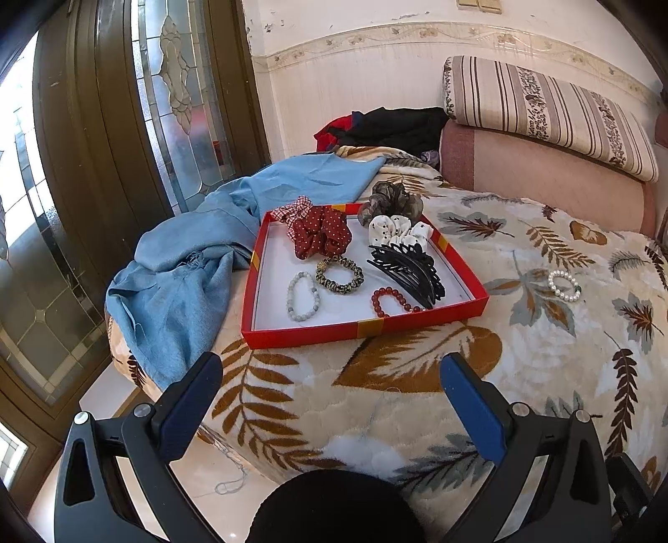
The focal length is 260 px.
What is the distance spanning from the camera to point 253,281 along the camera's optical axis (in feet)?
0.997

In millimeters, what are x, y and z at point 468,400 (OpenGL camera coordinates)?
(51, -45, -78)

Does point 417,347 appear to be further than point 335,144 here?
No

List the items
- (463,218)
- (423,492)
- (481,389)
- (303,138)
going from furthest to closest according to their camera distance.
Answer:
(303,138) → (463,218) → (423,492) → (481,389)

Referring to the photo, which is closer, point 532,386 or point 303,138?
point 532,386

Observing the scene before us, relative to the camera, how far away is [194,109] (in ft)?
2.506

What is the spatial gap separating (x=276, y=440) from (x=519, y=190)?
0.769 metres

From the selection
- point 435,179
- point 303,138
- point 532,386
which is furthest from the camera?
point 303,138

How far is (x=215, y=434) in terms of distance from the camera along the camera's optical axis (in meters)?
0.215

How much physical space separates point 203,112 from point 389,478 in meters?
1.225

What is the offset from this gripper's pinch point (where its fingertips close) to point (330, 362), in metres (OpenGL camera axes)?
(-0.002, -0.043, -0.103)

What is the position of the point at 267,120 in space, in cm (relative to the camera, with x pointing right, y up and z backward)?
(-32.6, 80.1, -108.5)

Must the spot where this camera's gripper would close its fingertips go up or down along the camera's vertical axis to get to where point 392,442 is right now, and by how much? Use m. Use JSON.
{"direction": "down", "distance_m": 0.096}

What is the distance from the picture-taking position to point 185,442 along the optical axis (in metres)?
0.065

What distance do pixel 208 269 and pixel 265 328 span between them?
14.0 cm

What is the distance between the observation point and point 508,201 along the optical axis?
1.698 feet

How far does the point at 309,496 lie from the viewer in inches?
5.56

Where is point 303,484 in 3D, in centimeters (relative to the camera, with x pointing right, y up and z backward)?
(-2.3, -16.0, -15.2)

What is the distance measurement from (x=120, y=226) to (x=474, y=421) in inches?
39.61

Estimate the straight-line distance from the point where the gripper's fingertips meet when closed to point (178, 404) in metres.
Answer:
0.082

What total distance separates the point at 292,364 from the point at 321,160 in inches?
26.02

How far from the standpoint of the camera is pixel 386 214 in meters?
0.376

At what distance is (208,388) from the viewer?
3.49 inches

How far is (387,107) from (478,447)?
1078mm

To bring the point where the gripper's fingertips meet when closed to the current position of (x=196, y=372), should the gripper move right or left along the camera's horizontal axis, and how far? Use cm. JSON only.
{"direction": "left", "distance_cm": 5.2}

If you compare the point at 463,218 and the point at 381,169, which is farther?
the point at 381,169

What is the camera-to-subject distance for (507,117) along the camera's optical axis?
43.8 centimetres
